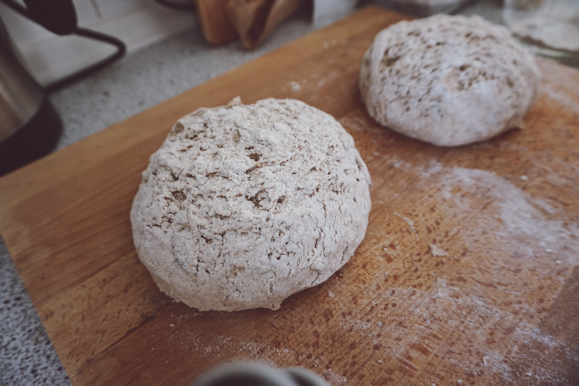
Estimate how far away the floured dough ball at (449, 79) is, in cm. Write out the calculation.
Edge pixels: (359, 79), (539, 79)
Real size ≈ 17.2 cm
Size in pixels = 539 - 359 = 180 px
Focal length ≈ 390 px
Distance from the camera = focal length · real size / size in pixels = 390 · 17.2 / 180 = 37.3 cm
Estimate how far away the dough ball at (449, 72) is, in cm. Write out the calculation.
Edge pixels: (359, 79), (539, 79)
Real size ≈ 17.3 cm
Size in pixels = 539 - 359 = 180 px
Distance from the camera = focal length · real size / size in pixels = 390 · 17.3 / 180 = 37.5 cm
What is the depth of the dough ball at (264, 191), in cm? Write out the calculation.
Edge pixels: (131, 206), (370, 206)
Real size ≈ 17.0 cm
Size in pixels = 370 - 131 = 239 px
Distance from the camera = focal length · real size / size in pixels = 390 · 17.0 / 239 = 27.7 cm
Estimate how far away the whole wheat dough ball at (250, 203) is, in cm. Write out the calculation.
Edge pixels: (132, 203), (371, 203)
Real size ≈ 17.0 cm
Size in pixels = 371 - 132 = 239 px
Distance from the camera = focal length · real size / size in pixels = 390 · 17.0 / 239 = 27.7 cm
